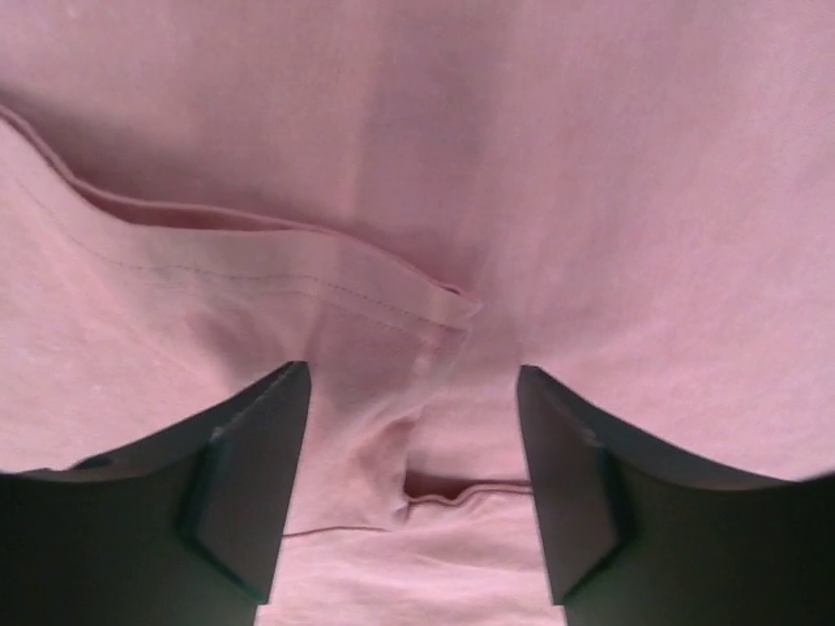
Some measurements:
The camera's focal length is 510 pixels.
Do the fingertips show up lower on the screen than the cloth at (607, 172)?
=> yes
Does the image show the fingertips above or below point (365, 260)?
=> below
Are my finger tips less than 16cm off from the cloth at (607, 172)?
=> yes
